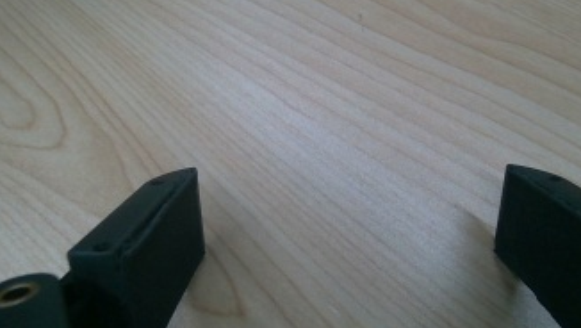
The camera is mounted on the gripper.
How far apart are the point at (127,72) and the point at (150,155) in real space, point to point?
0.036 m
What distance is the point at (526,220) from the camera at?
0.075 m
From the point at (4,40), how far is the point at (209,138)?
0.090 m
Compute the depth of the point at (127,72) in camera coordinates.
0.136 m
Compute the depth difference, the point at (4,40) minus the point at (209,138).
0.025 m
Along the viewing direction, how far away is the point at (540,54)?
0.130 m
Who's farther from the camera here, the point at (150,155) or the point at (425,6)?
the point at (425,6)
